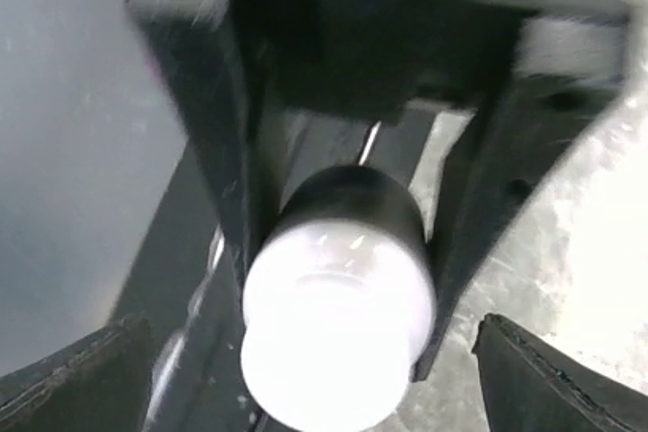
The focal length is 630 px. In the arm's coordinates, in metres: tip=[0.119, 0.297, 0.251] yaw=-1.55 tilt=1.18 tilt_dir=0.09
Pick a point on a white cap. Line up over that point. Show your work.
White cap: pixel (337, 294)
Where the gripper would land: (315, 329)
Offset right in the picture ≈ 0.008 m
Offset up in the picture ≈ 0.005 m
Picture right, in the arm's axes = (cos(yaw), sin(yaw)) = (cos(-1.55), sin(-1.55)) = (0.021, -1.000)
Picture up, in the arm's axes = (-sin(yaw), cos(yaw)) = (1.000, 0.021)
Move = offset right · picture right + offset up · picture up = 0.008 · (0.021, -1.000) + 0.005 · (1.000, 0.021) = (0.005, -0.008) m
New position = tip + move = (0.119, 0.297) + (0.005, -0.008) = (0.124, 0.289) m
Distance to move = √(0.005² + (-0.008)²) = 0.009 m
Lined up to begin with (within 0.02 m)? 0.009 < 0.02, so yes
